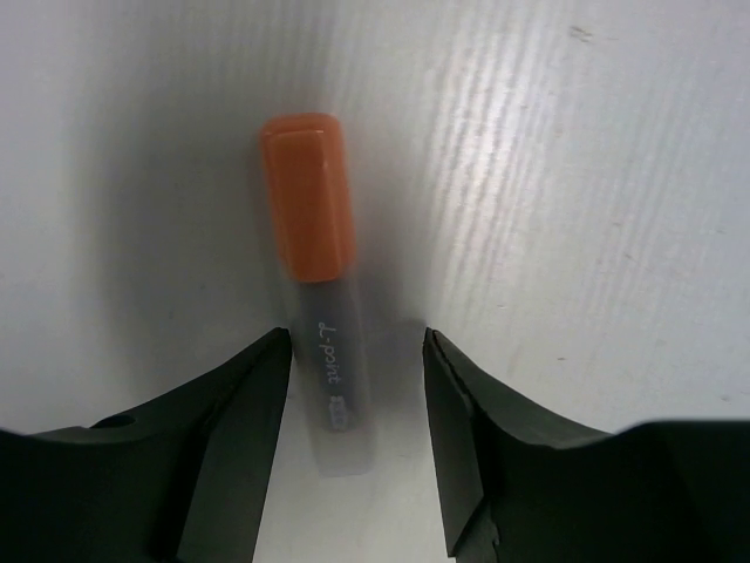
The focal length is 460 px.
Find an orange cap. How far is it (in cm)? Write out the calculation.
Location: (302, 146)
Edge pixels: (298, 115), (319, 281)
Span in the image = sqrt((319 - 298)^2 + (281 - 115)^2) = 167 px
Physical span: about 4.5 cm
Distance = focal length * physical span / span in the image = 460 * 4.5 / 167 = 12.4 cm
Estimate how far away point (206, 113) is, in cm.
13.1
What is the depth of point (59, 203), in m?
0.138
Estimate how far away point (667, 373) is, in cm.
16.3
